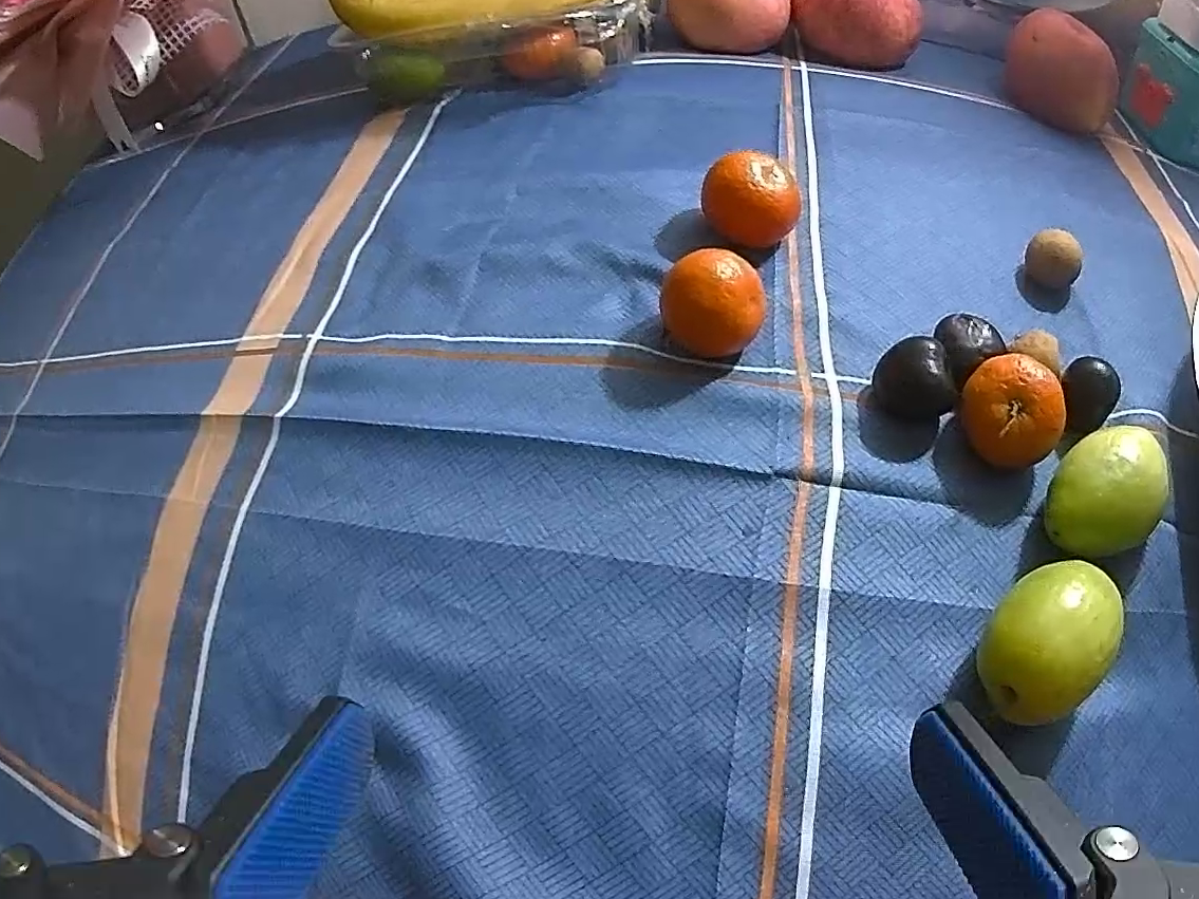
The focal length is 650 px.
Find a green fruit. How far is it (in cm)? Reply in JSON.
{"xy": [1055, 634], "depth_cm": 13.9}
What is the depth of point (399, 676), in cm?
17.8
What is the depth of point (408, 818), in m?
0.160
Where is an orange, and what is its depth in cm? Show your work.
Pixel: (709, 295)
Endpoints: (666, 274), (758, 331)
Size in the image = sqrt((758 - 666)^2 + (331 - 274)^2) = 108 px
Actual size ≈ 3.4 cm
Distance = focal length * actual size / size in the image = 650 * 3.4 / 108 = 20.5 cm
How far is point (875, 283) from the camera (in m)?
0.227
